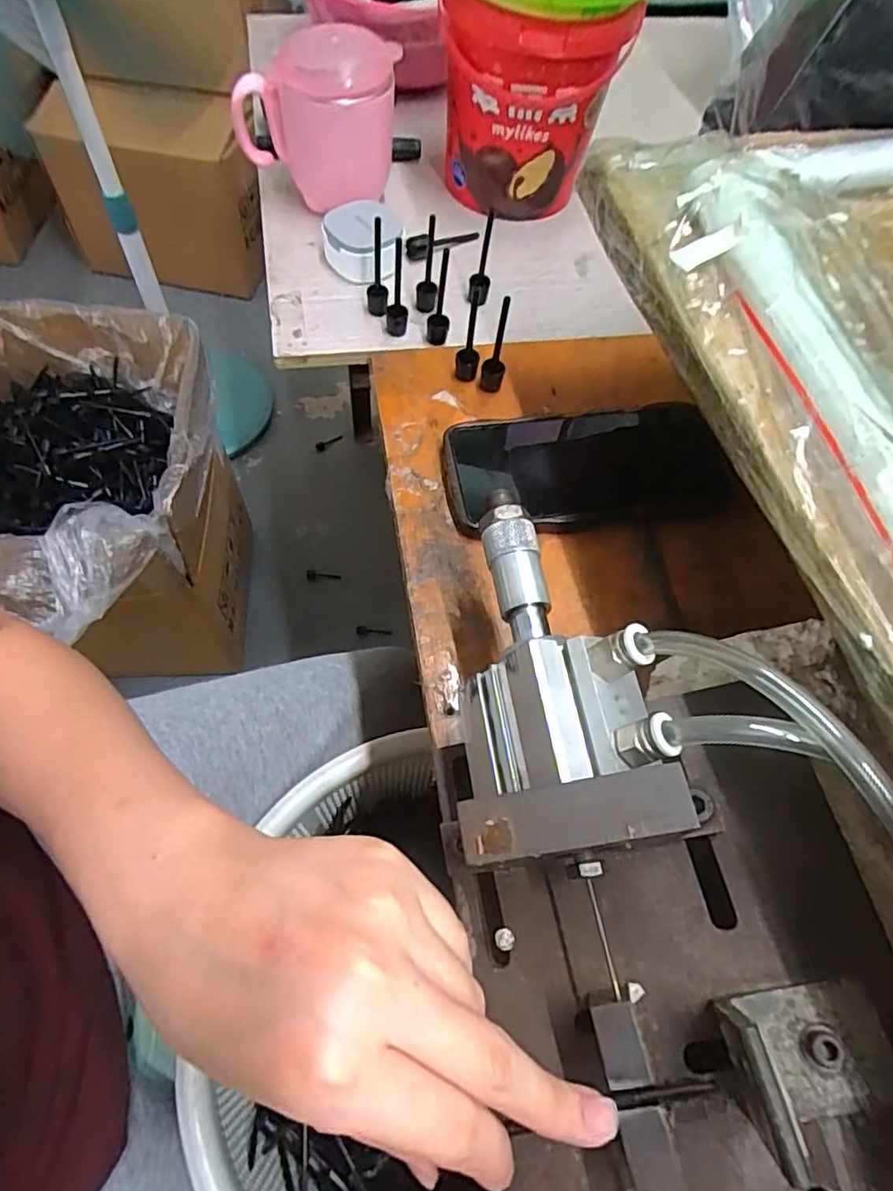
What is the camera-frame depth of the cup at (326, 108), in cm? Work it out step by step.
Edges: (319, 23), (321, 216)
True span across the view ≈ 14.3 cm
Apparent span = √((321 - 319)² + (216 - 23)²) = 193 px
Focal length ≈ 610 px
Depth = focal length × true span / apparent span = 610 × 14.3 / 193 = 45.2 cm
